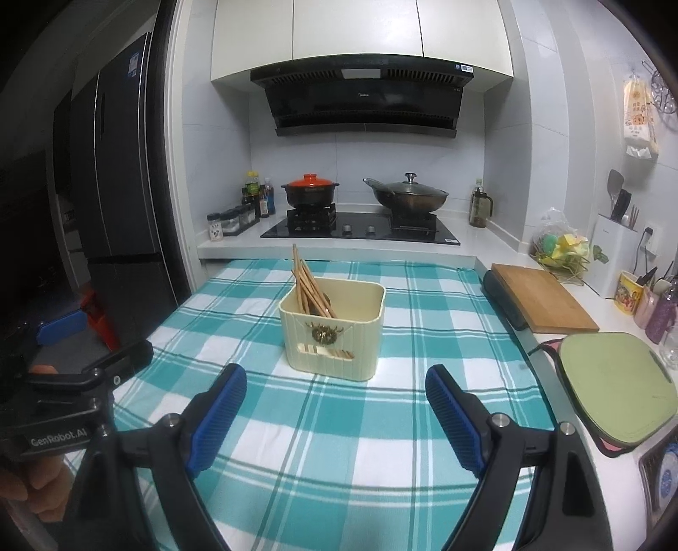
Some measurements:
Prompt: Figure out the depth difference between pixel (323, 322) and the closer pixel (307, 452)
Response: About 3 inches.

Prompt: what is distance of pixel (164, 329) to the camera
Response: About 21 inches.

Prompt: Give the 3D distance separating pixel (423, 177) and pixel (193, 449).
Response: About 54 inches.

